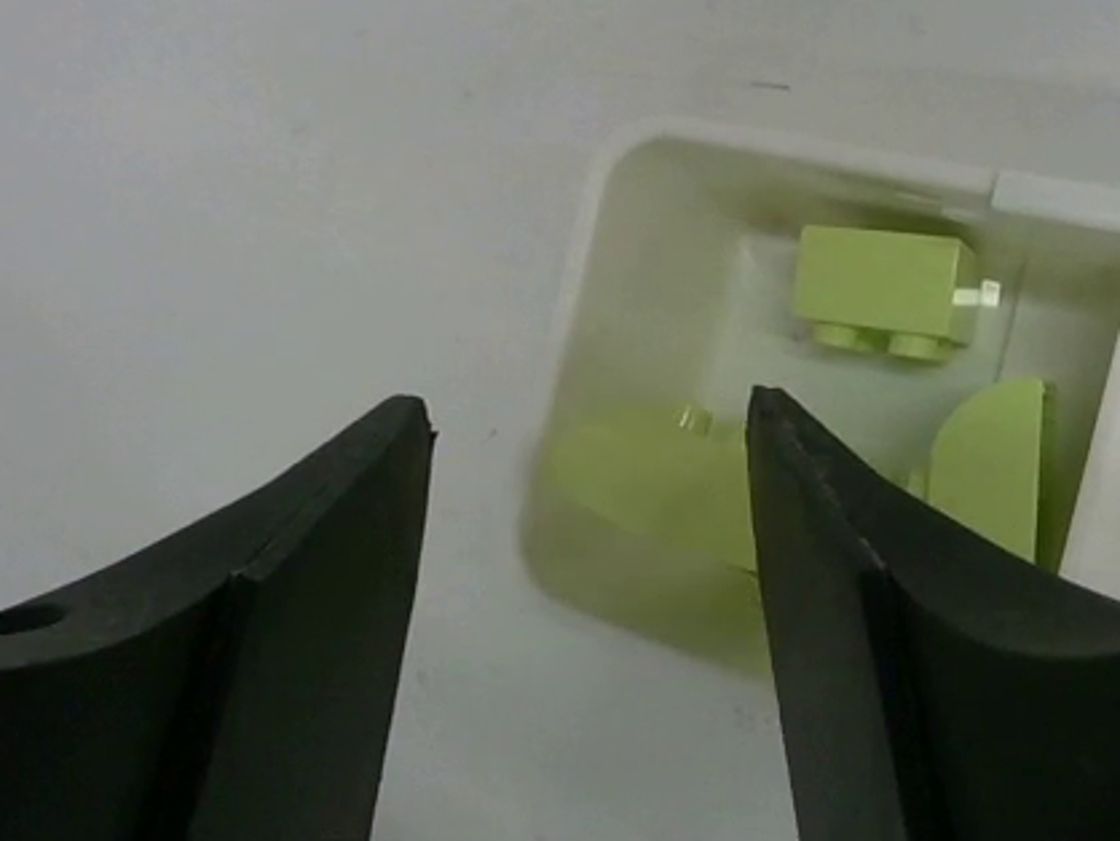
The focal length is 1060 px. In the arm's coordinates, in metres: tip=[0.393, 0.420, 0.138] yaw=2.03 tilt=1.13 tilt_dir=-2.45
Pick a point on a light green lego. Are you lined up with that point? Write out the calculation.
Light green lego: at (877, 290)
Where the gripper would land if lowered vertically: (729, 434)
Gap right in the image: about 0.026 m
Gap up in the image: about 0.027 m
Image right, in the arm's axes = (cos(yaw), sin(yaw)) = (cos(2.03), sin(2.03)) = (-0.443, 0.896)
Image up, in the arm's axes = (-sin(yaw), cos(yaw)) = (-0.896, -0.443)
Move = gap right * image right + gap up * image up = 0.026 * (-0.443, 0.896) + 0.027 * (-0.896, -0.443) = (-0.036, 0.011) m
New position = tip + move = (0.393, 0.420) + (-0.036, 0.011) = (0.357, 0.431) m
Distance to move = sqrt((-0.036)^2 + 0.011^2) = 0.038 m
Lined up (within 0.02 m)? 0.038 >= 0.02, so no
